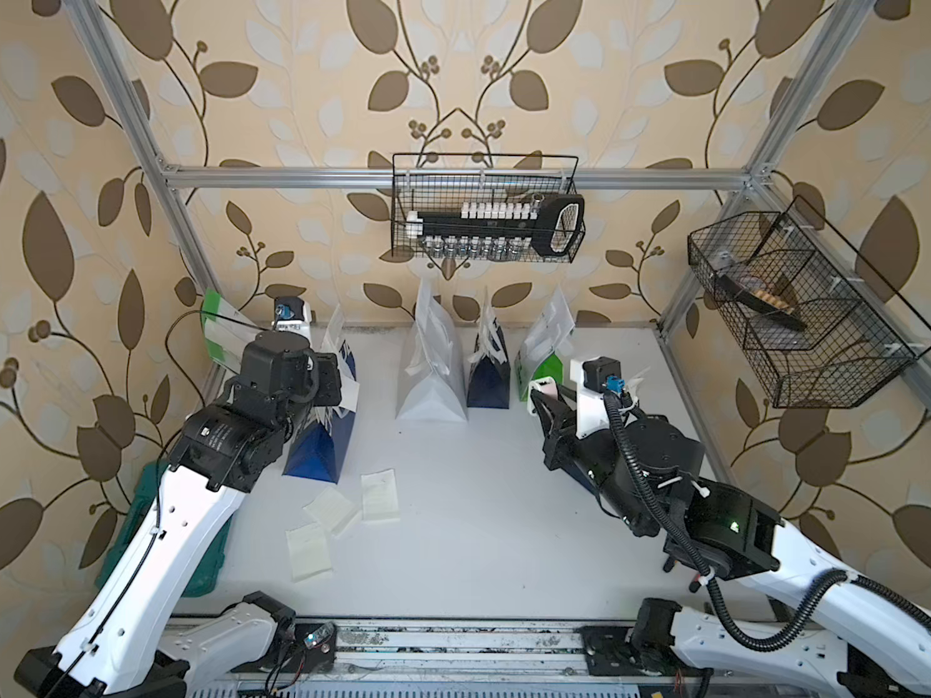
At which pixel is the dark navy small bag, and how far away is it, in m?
(494, 340), 0.979 m
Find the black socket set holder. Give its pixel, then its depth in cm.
(551, 225), 85.1 cm
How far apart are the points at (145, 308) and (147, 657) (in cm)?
71.8
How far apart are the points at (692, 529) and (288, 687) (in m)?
0.66
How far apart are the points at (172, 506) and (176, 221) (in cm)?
79.8
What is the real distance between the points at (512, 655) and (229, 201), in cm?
104.3
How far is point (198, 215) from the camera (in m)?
1.02
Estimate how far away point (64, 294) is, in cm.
71.5
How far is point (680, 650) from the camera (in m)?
0.61
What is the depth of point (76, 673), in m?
0.37
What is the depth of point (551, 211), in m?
0.83
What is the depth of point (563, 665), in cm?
74.2
